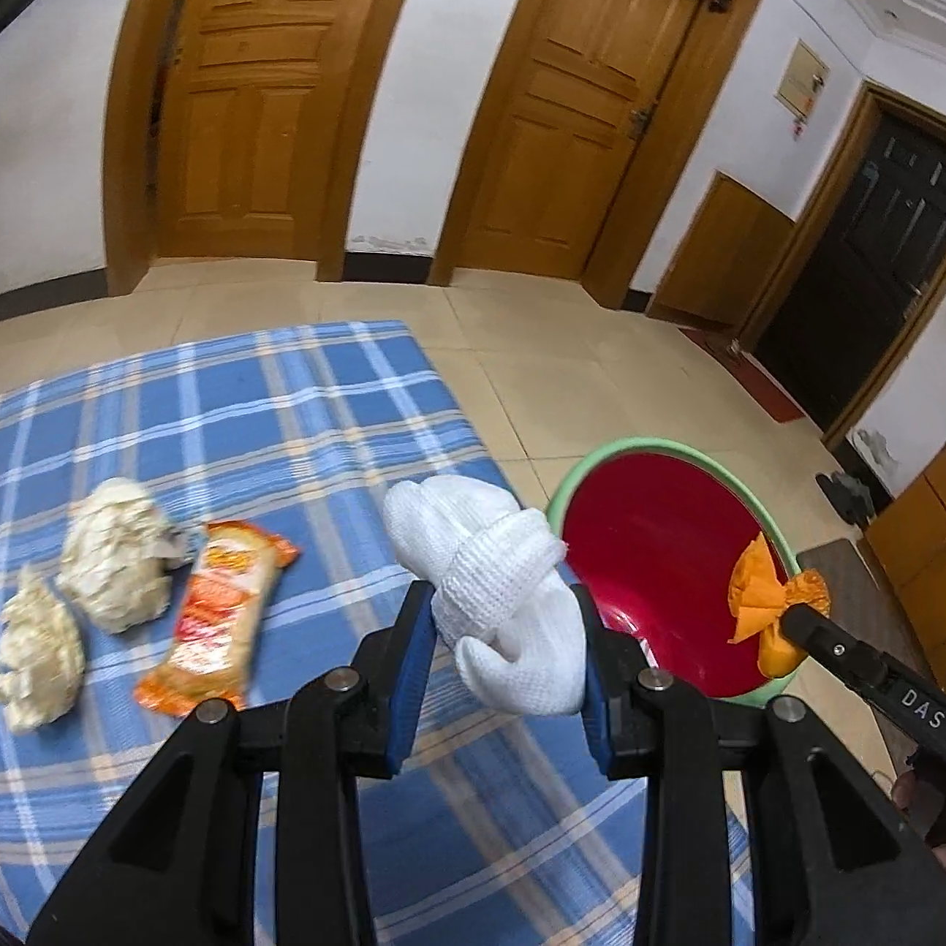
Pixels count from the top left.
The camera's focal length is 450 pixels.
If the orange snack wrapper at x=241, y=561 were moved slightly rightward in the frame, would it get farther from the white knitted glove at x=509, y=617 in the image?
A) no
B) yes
A
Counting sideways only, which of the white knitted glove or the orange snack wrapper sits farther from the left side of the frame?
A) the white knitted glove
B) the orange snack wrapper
A
